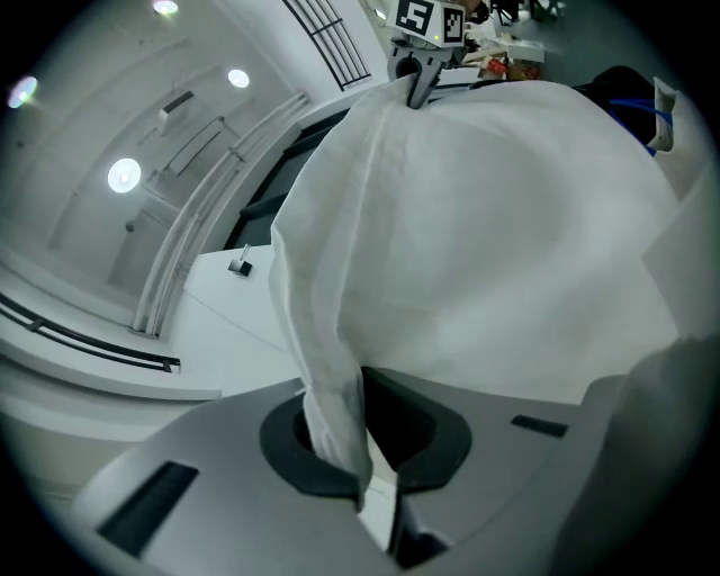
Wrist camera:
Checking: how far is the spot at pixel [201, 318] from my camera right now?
The distance from the camera to the spot at pixel [201, 318] is 1.14 m.
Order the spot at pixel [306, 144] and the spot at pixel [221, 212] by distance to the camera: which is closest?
The spot at pixel [306, 144] and the spot at pixel [221, 212] differ in depth, and the closer of them is the spot at pixel [221, 212].
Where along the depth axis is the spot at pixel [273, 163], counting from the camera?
The range from the camera to the spot at pixel [273, 163] is 2.65 m.
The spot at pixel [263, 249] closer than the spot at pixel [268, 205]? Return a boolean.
True
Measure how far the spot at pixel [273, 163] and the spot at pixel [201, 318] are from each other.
distance from the spot at pixel [273, 163] to the spot at pixel [201, 318] is roughly 3.05 m
